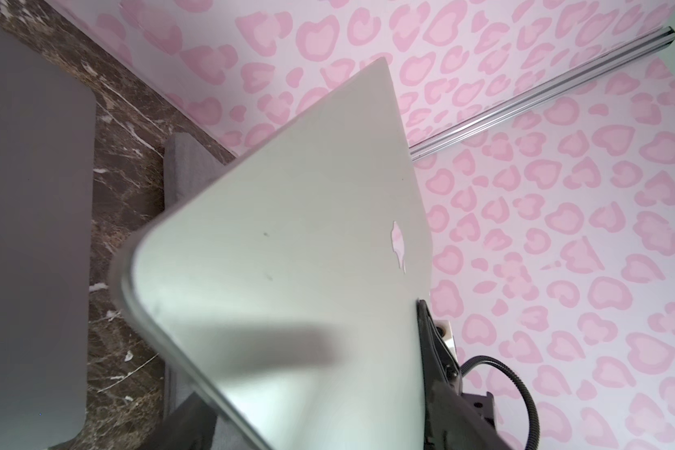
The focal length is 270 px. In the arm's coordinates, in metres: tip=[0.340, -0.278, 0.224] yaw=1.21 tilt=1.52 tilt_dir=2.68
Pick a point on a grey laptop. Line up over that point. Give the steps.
Grey laptop: pixel (19, 112)
Going straight down, the gripper lands at: (323, 397)
Gap right in the image ≈ -0.157 m
Gap up in the image ≈ 0.187 m
Image right, in the arm's axes = (cos(yaw), sin(yaw)) = (cos(1.21), sin(1.21)) = (0.353, 0.936)
Image up, in the arm's axes = (-sin(yaw), cos(yaw)) = (-0.936, 0.353)
Move = gap right × image right + gap up × image up = -0.157 × (0.353, 0.936) + 0.187 × (-0.936, 0.353) = (-0.230, -0.081) m
Target = tip + move = (0.340, -0.278) + (-0.230, -0.081) = (0.110, -0.359) m
Distance to move = √((-0.230)² + (-0.081)²) = 0.244 m
Lined up already (within 0.02 m)? 0.244 ≥ 0.02, so no
